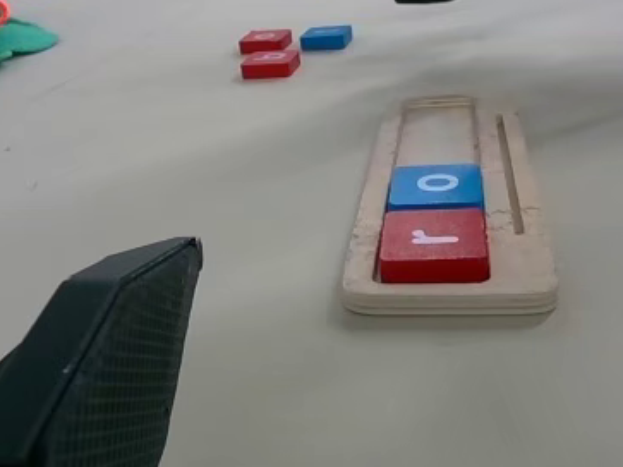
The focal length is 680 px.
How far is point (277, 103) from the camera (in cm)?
34.7
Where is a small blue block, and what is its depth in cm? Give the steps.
Position in the image: (421, 186)
Edge pixels: (389, 188), (482, 186)
Size in the image = sqrt((482 - 389)^2 + (188 - 186)^2) = 93 px
Physical size: about 3.1 cm
Depth = focal length * physical size / size in the image = 680 * 3.1 / 93 = 22.7 cm
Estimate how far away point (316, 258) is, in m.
0.214
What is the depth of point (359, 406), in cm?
15.5
